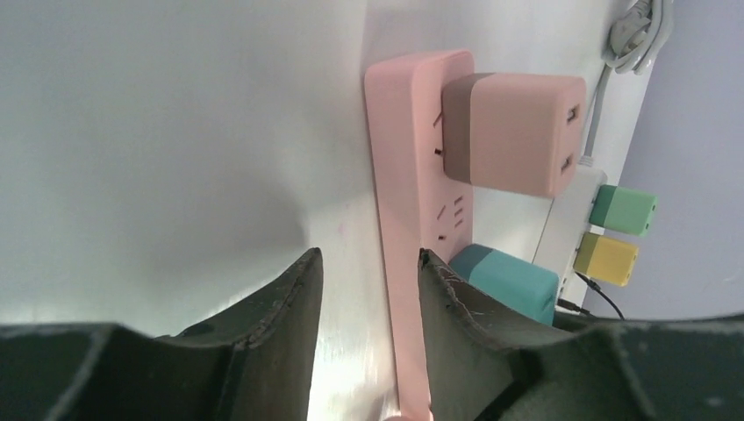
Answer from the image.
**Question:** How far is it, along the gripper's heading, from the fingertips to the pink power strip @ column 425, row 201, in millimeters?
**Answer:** Roughly 20 mm ahead of the tips.

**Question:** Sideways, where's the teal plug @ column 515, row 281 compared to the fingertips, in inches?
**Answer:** It's 2.6 in to the right.

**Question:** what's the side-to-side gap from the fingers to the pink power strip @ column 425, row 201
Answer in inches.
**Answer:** My estimate is 0.9 in to the right.

